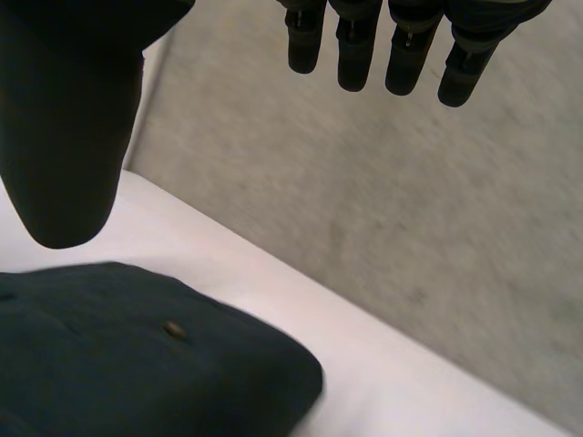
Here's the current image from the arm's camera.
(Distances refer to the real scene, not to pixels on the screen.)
The spot at <485, 212> and the spot at <552, 411> sit about 0.307 meters from each other.
By my estimate, the spot at <241, 269> is 0.614 meters from the camera.
The z-distance from the camera to the spot at <578, 90> is 0.512 meters.
The range from the camera to the spot at <546, 398> is 0.529 meters.
Measured from the camera, the spot at <485, 212> is 0.568 meters away.
The distance of the spot at <138, 221> from the spot at <153, 52> is about 0.492 meters.
Seen from the camera, the spot at <153, 52> lies at a depth of 0.881 meters.
The distance from the spot at <241, 269> to the spot at <546, 398> is 0.504 meters.
